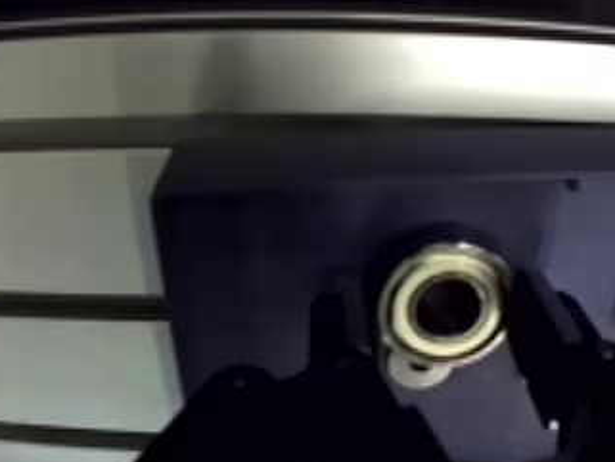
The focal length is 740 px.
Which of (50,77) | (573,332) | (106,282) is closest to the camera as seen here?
(573,332)

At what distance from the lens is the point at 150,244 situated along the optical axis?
0.605 ft

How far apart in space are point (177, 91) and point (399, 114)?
0.05 metres

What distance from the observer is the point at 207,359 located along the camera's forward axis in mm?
177

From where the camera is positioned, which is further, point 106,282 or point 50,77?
point 106,282

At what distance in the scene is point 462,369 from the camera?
19.5 cm

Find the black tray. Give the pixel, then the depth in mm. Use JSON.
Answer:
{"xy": [251, 227], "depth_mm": 176}

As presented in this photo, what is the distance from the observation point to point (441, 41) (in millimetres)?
160

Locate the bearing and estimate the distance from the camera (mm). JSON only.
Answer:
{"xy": [449, 301], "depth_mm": 178}

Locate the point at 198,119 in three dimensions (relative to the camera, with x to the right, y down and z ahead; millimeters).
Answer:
(-25, -26, 169)

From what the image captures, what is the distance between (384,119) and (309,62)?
0.86 inches

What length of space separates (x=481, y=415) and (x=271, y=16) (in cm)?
12.4

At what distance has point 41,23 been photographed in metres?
0.16

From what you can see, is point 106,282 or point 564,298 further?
point 106,282

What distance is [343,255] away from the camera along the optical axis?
178 mm

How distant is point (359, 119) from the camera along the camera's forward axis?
0.554 feet

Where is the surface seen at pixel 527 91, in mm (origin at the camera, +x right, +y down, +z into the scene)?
(51, -33, 165)

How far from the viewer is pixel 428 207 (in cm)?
17.2

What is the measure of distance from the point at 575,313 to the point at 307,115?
3.01 inches
